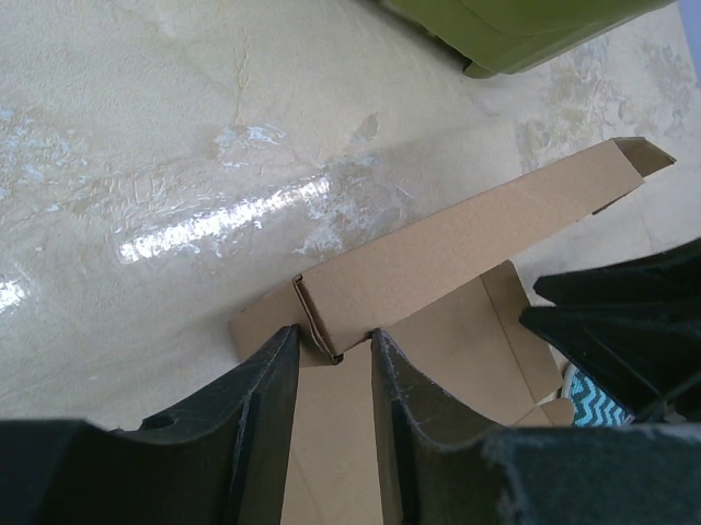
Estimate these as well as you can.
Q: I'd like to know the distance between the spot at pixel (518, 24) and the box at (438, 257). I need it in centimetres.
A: 21.0 centimetres
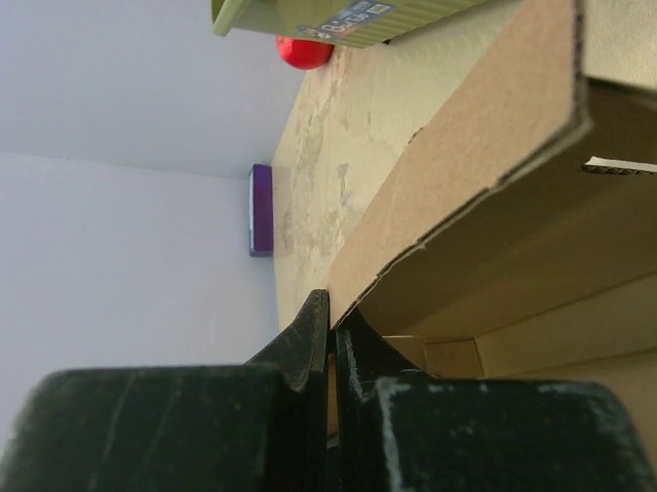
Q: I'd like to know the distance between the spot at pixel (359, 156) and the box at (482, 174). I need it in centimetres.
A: 41.2 centimetres
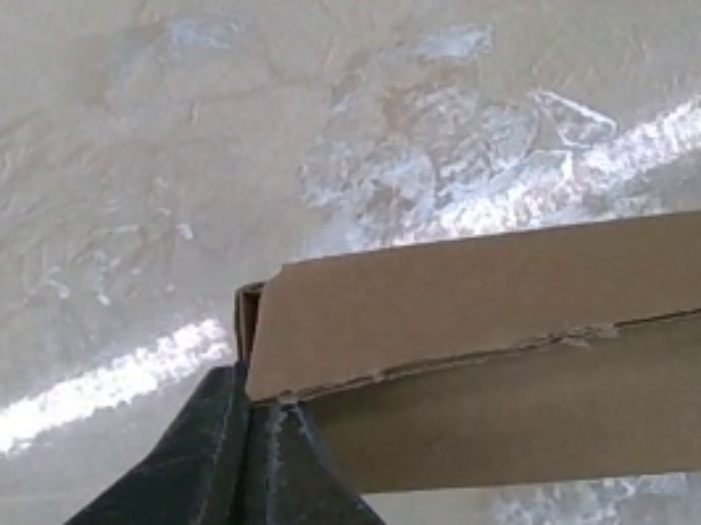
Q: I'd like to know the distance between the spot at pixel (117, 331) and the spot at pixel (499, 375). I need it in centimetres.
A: 17.2 centimetres
